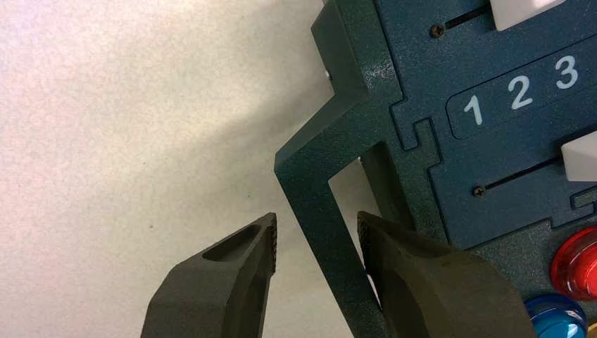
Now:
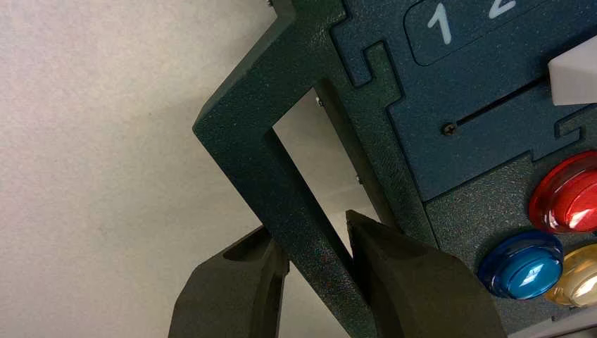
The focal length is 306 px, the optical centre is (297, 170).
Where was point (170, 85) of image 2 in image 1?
hidden
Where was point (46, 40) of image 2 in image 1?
[171, 246]
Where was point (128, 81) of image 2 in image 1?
hidden
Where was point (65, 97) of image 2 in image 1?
hidden
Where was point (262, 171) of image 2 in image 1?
moved
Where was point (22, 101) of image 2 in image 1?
[152, 285]
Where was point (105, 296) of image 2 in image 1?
out of view
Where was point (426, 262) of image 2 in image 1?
on the gripper
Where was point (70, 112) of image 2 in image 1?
hidden
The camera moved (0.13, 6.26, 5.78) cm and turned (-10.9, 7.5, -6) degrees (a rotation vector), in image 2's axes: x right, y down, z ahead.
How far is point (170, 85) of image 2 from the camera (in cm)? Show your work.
In image 1: hidden, so can't triangulate
Depth by eye ≈ 15.7 cm
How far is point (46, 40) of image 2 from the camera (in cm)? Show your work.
In image 1: (171, 246)
Lens distortion: small
With the camera's turn undone = (171, 246) rotated by (10.9, -7.5, 6) degrees = (120, 173)
Shift in y = 173 − 40 = 133 px
Pixels from centre = 173 − 170 = 3 px
Depth = (focal length × move down − pixels from centre × move ahead) / shift = (306 × 6.26 − 3 × 5.78) / 133 = (1915.56 − 17.34) / 133 = 1898.22 / 133 = 14.3 cm
